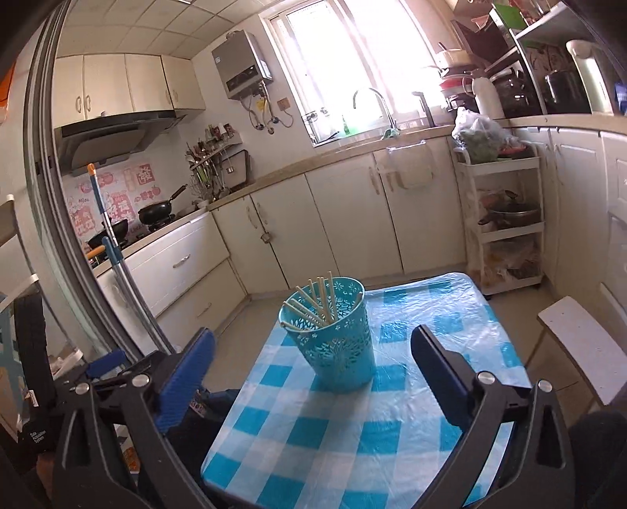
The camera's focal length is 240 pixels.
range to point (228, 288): 1.56m
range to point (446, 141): 0.87m
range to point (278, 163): 1.71m
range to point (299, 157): 1.65m
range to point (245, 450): 0.28m
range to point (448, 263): 1.14m
